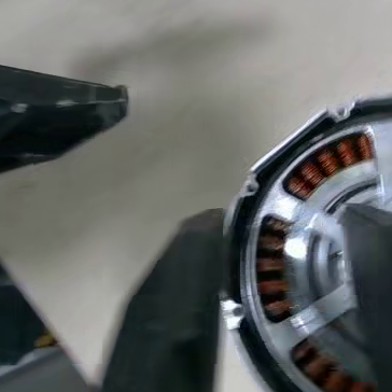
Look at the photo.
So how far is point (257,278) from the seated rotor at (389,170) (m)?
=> about 0.040 meters
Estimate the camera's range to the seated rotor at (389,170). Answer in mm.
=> about 96 millimeters
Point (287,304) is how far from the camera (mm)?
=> about 99 millimeters
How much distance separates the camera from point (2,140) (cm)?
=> about 10.5 centimeters
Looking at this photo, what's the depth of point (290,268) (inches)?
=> about 4.0 inches
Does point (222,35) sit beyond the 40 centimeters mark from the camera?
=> no
